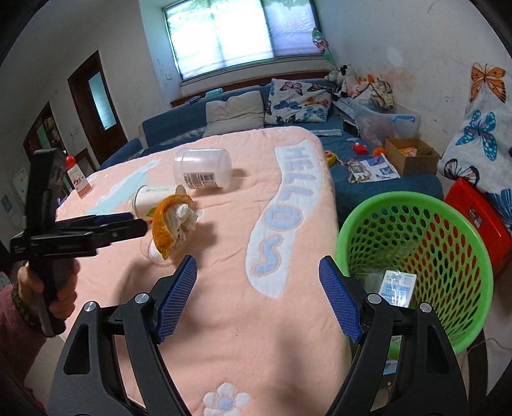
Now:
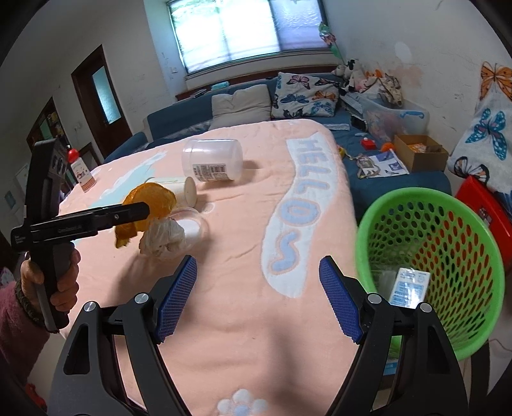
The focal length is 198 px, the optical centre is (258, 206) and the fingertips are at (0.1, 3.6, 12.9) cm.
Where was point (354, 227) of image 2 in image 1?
[335, 232]
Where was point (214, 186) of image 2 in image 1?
[204, 193]
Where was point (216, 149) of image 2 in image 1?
[205, 158]
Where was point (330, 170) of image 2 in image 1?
[315, 177]
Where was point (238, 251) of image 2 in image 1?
[224, 254]
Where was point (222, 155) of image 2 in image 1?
[211, 164]
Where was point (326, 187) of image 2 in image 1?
[310, 193]
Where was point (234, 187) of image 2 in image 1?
[222, 194]
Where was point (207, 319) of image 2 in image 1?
[194, 318]
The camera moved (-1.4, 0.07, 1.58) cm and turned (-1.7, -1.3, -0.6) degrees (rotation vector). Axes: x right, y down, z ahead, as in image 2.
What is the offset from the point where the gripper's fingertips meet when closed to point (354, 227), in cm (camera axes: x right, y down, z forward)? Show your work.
In image 1: (335, 232)
Lens distortion: too large to triangulate
Depth by eye ≈ 22.9 cm
Right of the camera ≈ 12.2 cm
Down from the camera ≈ 2.7 cm
Offset = (right, down, depth) − fingertips = (12.2, 2.7, 22.9) − (0.1, 3.6, 12.9) = (12.1, -0.9, 10.0) cm
Between the fingers? no
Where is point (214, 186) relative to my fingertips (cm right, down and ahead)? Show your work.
In image 1: (204, 193)
Lens distortion: small
With the camera's turn undone = (204, 193) rotated by (1.7, 1.3, 0.6) degrees = (209, 187)
Shift in x = 209 − 214 = -5 px, too small to triangulate
Depth by eye ≈ 36.3 cm
Right of the camera ≈ -8.3 cm
Down from the camera ≈ -3.8 cm
Offset = (right, down, depth) − fingertips = (-8.3, -3.8, 36.3) − (0.1, 3.6, 12.9) = (-8.4, -7.4, 23.4) cm
Between the fingers? no
